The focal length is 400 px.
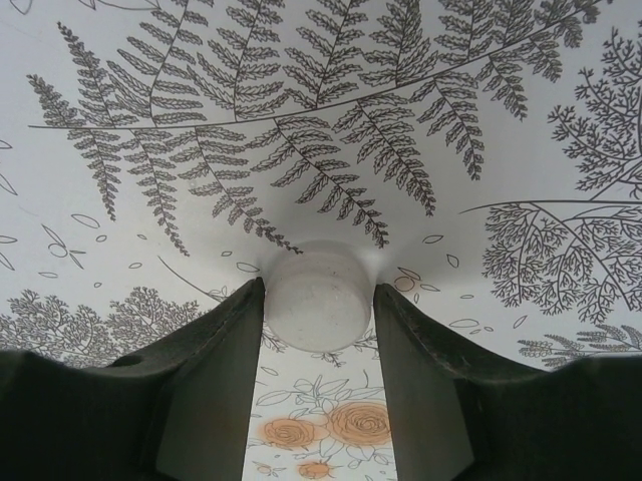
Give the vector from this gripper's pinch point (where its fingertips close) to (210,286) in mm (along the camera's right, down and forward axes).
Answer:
(-42, -1, 5)

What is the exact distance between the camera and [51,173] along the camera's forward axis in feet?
0.430

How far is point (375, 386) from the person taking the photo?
181 millimetres

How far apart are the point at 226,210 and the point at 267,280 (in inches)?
1.26

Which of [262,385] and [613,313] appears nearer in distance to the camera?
[613,313]

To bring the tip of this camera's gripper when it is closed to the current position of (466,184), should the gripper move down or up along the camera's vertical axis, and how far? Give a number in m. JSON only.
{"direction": "up", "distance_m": 0.036}

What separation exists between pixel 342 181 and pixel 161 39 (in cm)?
6.5

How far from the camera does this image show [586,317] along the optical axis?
150 mm

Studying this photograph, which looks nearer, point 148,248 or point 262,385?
point 148,248

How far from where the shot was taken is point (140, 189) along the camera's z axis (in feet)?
0.434

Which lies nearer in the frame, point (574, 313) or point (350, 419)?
point (574, 313)

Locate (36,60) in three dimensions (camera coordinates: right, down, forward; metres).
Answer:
(-0.082, -0.051, 0.111)

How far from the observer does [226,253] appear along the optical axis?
145mm

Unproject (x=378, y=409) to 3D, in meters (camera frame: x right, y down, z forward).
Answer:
(0.027, 0.083, 0.191)

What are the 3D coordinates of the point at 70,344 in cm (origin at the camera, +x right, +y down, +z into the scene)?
(-11.6, 4.8, 17.9)

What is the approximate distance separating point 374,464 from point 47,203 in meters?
0.205

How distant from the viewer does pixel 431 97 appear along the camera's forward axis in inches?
4.33

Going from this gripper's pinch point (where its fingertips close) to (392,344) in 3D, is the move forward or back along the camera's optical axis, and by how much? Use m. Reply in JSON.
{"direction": "back", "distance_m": 0.039}

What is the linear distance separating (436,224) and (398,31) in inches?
2.39

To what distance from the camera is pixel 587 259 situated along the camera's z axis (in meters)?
0.136

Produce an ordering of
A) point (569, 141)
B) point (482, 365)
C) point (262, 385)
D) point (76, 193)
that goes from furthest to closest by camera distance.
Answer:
point (262, 385), point (76, 193), point (569, 141), point (482, 365)

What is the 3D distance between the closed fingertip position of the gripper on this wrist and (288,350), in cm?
3.9

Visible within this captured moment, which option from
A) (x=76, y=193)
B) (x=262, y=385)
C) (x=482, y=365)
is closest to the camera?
(x=482, y=365)

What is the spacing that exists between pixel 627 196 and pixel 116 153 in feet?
0.532

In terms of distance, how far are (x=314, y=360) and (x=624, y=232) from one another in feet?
0.412

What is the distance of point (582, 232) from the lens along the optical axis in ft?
0.427

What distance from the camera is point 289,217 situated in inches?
5.29
